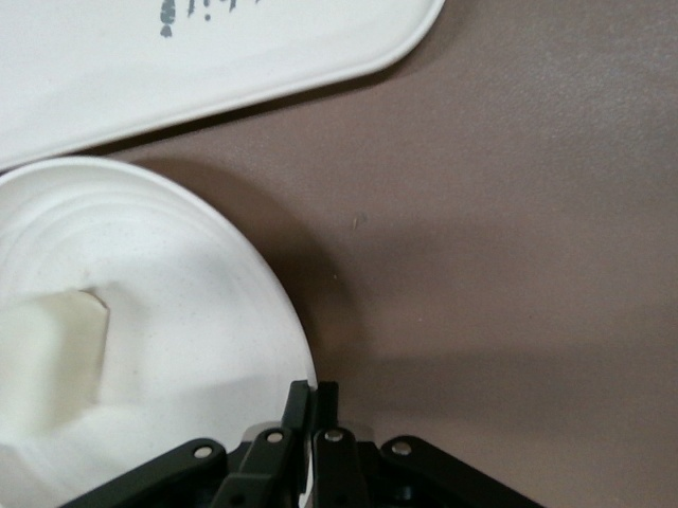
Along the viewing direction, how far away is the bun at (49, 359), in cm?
Approx. 17.6 centimeters
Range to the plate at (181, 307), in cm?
Approx. 18.3 centimeters
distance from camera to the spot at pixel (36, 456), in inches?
Approx. 8.1 inches
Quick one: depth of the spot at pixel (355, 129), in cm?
Approx. 15.6 centimeters
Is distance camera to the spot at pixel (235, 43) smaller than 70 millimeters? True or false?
False
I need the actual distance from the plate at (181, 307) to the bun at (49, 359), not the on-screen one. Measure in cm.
Approx. 6.0 centimeters
